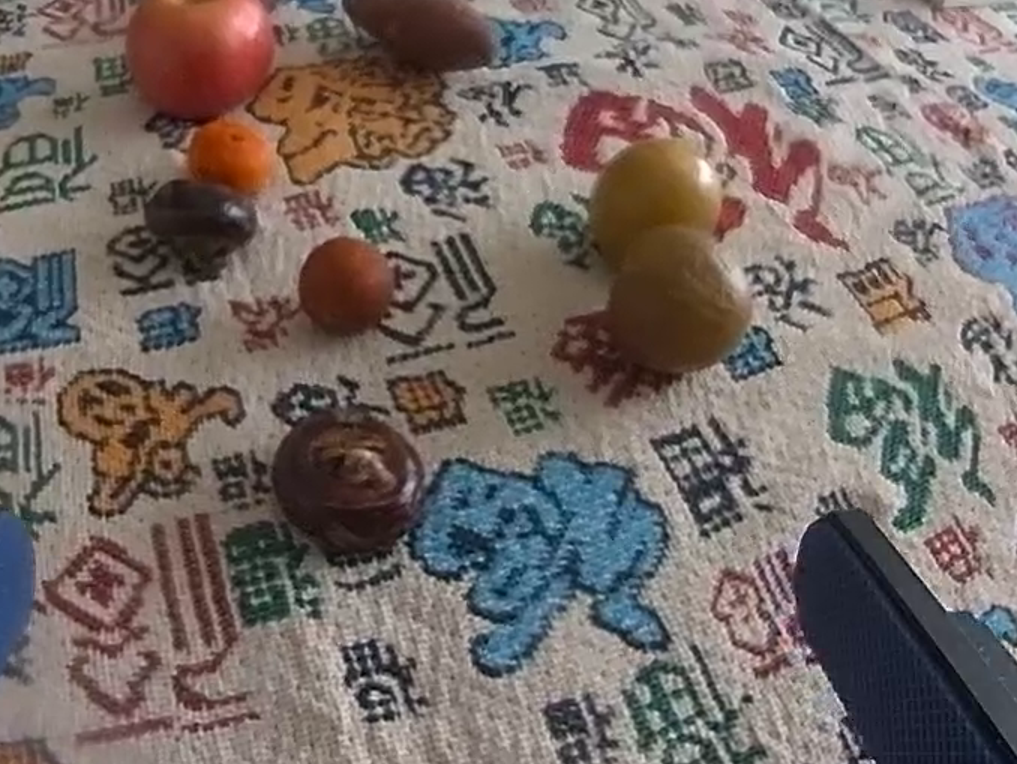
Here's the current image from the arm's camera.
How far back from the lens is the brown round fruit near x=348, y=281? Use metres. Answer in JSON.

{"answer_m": 0.29}

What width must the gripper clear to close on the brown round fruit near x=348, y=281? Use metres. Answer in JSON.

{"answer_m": 0.03}

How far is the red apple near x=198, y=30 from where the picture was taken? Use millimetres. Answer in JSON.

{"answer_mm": 371}

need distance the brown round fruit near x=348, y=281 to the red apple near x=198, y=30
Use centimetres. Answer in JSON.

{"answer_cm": 14}

